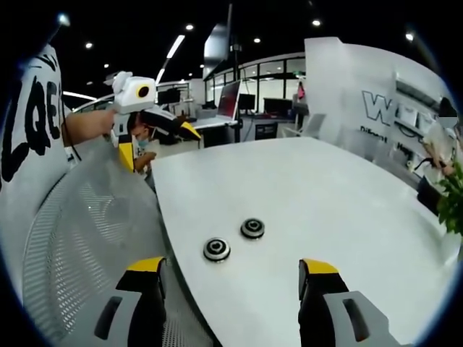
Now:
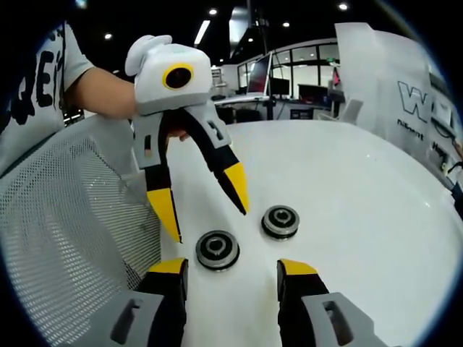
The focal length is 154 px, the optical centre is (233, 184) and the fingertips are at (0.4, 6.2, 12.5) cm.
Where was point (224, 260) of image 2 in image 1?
[221, 254]
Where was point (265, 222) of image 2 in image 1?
[242, 229]
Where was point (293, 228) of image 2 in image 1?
[261, 232]
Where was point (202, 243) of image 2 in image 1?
[207, 244]
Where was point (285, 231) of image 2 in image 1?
[256, 234]
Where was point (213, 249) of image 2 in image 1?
[215, 248]
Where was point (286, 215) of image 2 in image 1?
[256, 224]
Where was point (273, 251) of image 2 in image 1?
[249, 247]
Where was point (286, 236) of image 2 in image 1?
[257, 236]
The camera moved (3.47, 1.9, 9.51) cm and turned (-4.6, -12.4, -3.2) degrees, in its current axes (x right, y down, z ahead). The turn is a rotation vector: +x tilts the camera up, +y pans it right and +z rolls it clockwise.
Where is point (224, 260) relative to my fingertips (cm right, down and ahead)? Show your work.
Same point in image 1: (221, 254)
Lens distortion: small
Corrected for the turn = (221, 254) rotated by (4.6, 12.4, 3.2) degrees = (251, 240)
Parallax in x = 251 - 224 = 27 px
Pixels from centre = 251 - 233 = 18 px
Depth = (focal length * move right - pixels from centre * move ahead) / parallax = (154 * 3.47 - 18 * 9.51) / 27 = (534.38 - 171.18) / 27 = 363.2 / 27 = 13.5 cm
Right of the camera ≈ -0.9 cm
Down from the camera ≈ 7.4 cm
From the fingertips = (right, down, depth) - fingertips = (-0.9, 7.4, 13.5) - (0.4, 6.2, 12.5) = (-1.3, 1.2, 1.0) cm
Is that point where the fingertips would close? maybe
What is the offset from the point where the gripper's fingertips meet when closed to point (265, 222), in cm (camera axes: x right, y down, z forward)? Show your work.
Same point in image 1: (242, 229)
Lens distortion: small
Corrected for the turn = (242, 229) rotated by (4.6, 12.4, 3.2) degrees = (274, 219)
Parallax in x = 274 - 265 = 9 px, too small to triangulate
Depth by eye ≈ 16.4 cm
Right of the camera ≈ 3.6 cm
Down from the camera ≈ 4.2 cm
From the fingertips = (right, down, depth) - fingertips = (3.6, 4.2, 16.4) - (0.4, 6.2, 12.5) = (3.2, -2.0, 3.9) cm
Is that point where the fingertips would close? no
